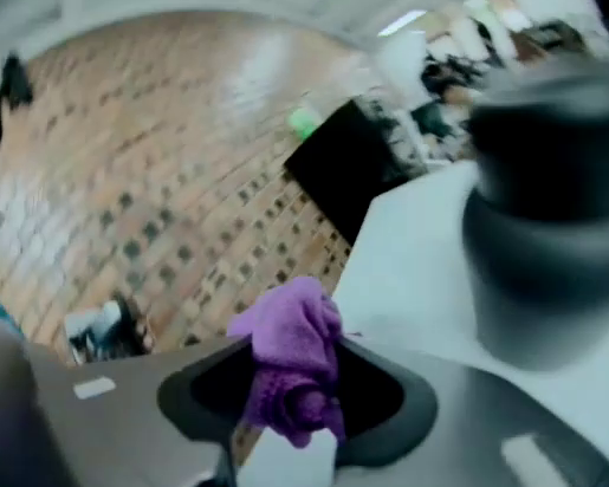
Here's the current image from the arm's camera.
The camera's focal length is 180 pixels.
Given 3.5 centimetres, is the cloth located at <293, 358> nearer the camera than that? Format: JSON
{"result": false}

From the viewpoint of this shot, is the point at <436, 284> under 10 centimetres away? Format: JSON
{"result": false}

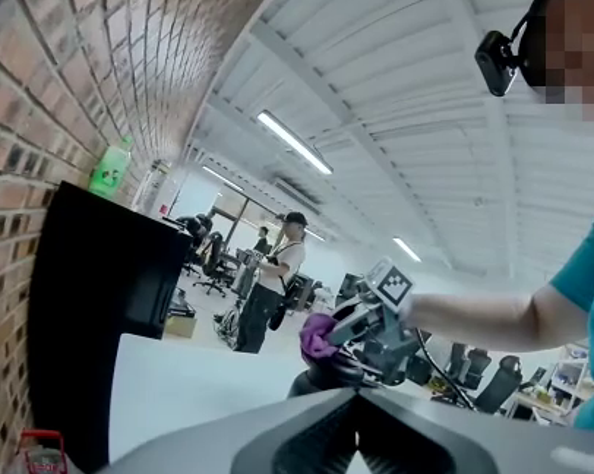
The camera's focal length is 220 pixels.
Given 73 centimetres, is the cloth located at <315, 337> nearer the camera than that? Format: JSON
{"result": true}

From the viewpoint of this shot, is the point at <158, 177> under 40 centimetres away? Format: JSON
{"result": false}

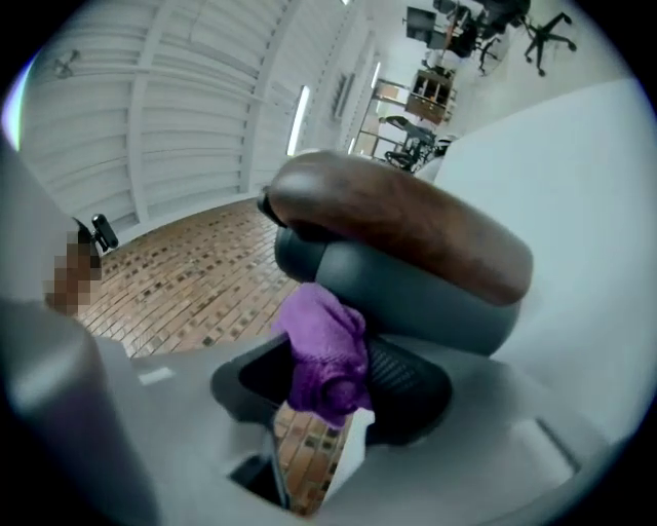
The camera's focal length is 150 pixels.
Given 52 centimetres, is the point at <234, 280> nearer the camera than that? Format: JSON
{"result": false}

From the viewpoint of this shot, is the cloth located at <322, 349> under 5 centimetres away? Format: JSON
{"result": false}

